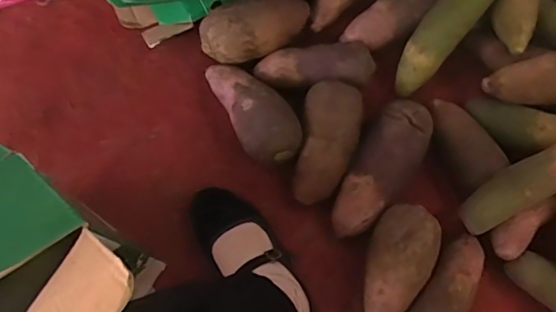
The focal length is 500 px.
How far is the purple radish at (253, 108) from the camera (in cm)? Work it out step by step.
Opposite edges: (229, 65), (281, 162)
Real span ≈ 15.3 cm
Span in the image = √((281 - 229)² + (162 - 65)²) = 110 px
Distance = focal length · real span / span in the image = 500 · 15.3 / 110 = 69.5 cm
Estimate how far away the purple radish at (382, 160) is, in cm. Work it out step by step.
Opposite edges: (420, 104), (337, 236)
Real span ≈ 21.1 cm
Span in the image = √((420 - 337)² + (236 - 104)²) = 156 px
Distance = focal length · real span / span in the image = 500 · 21.1 / 156 = 67.6 cm
